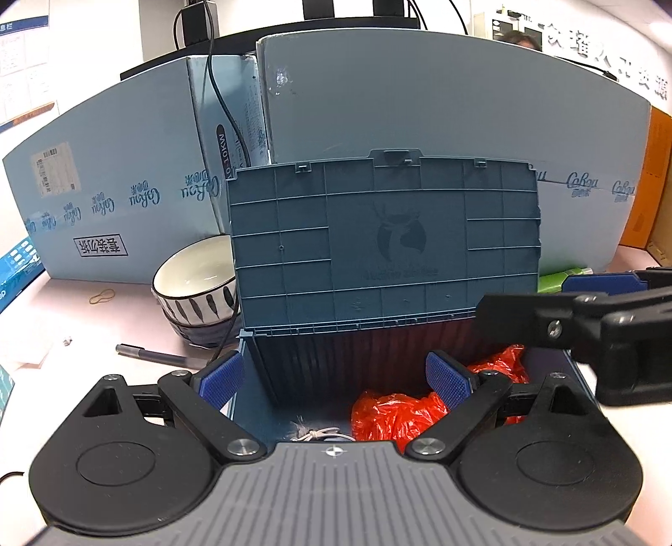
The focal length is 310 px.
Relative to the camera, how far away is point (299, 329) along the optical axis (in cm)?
19.5

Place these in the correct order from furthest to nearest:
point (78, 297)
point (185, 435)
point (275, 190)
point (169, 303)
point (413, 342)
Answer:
point (78, 297), point (169, 303), point (413, 342), point (275, 190), point (185, 435)

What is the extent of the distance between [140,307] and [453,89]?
0.442m

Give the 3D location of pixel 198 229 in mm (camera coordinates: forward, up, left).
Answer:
(331, 60, 155)

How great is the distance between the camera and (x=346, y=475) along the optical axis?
5.2cm

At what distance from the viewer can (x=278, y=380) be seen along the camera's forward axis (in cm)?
22.3

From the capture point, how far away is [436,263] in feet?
0.618

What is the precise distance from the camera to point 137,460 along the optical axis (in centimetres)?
4.7

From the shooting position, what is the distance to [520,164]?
17.4cm

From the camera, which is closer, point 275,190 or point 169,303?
point 275,190

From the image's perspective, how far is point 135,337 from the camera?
1.047 feet

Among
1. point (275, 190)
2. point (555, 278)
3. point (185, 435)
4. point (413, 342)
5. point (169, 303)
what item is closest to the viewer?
point (185, 435)

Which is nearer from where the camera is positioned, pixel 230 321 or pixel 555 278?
pixel 230 321

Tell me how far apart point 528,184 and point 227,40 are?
36.9cm

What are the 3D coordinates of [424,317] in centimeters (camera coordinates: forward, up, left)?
(19.4, -2.2, -5.7)

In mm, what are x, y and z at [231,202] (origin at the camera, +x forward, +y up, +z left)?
(177, 48, 62)

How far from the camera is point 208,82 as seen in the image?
24.9cm

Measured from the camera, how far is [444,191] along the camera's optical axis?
17.9 cm

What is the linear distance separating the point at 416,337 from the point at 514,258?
8.7 cm

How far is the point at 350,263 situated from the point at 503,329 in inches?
4.22

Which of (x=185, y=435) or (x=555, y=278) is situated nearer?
(x=185, y=435)

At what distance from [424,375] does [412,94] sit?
0.781 feet

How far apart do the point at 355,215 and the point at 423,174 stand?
49mm
